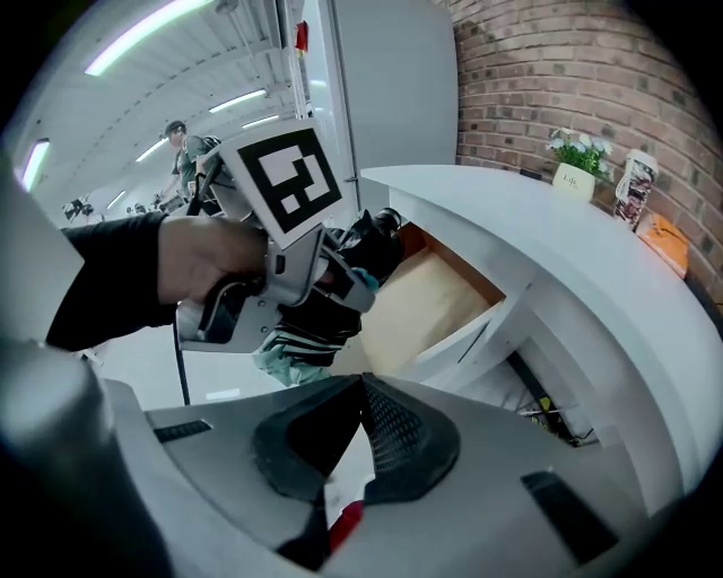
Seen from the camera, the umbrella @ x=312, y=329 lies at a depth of 15.9 cm.
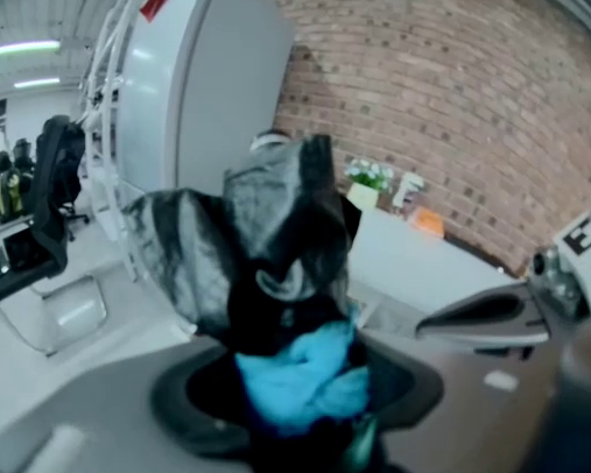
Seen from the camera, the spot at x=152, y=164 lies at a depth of 43.5 cm.
